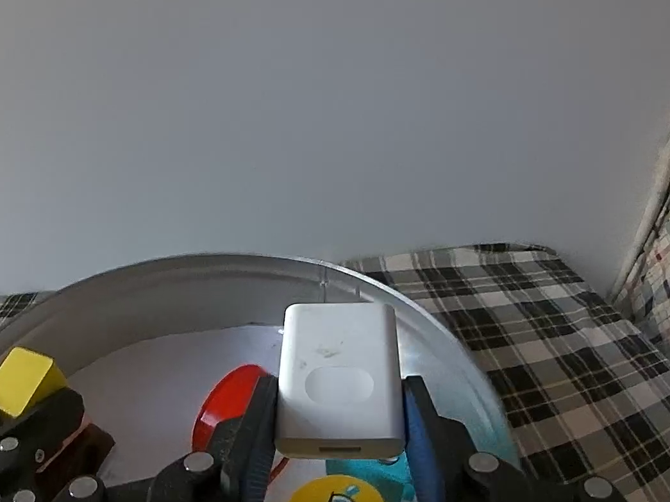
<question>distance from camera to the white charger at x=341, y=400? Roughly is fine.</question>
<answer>11 centimetres</answer>
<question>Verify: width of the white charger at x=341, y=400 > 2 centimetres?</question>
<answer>yep</answer>
